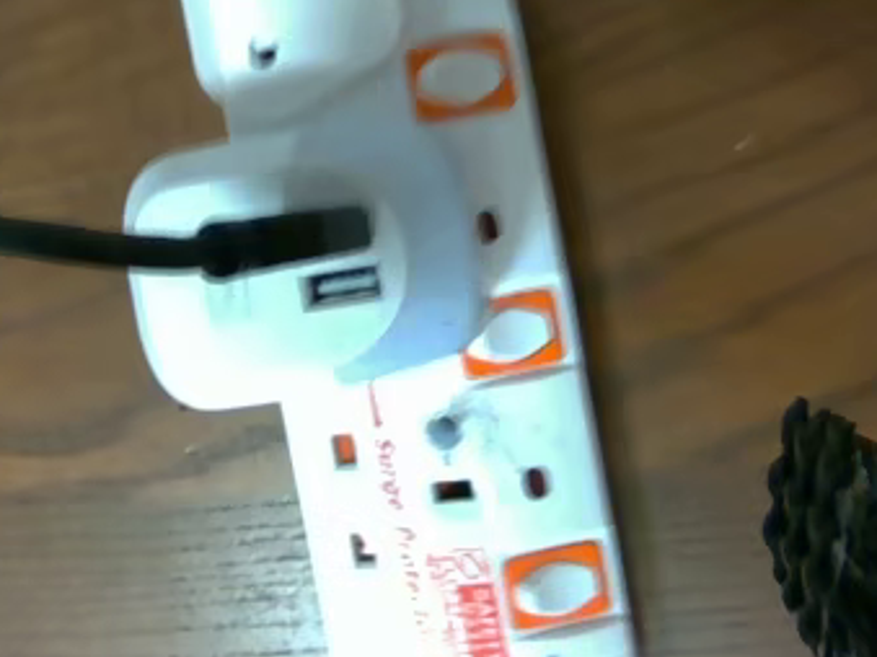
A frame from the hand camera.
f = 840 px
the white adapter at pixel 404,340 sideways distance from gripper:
1.3 centimeters right.
